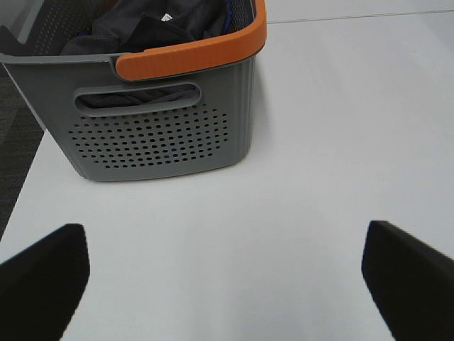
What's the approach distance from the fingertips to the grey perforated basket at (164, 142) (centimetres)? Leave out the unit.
27.0
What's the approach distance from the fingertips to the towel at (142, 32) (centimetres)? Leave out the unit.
42.3
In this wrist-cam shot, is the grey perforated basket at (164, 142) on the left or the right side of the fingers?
left
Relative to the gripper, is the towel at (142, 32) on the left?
Yes.
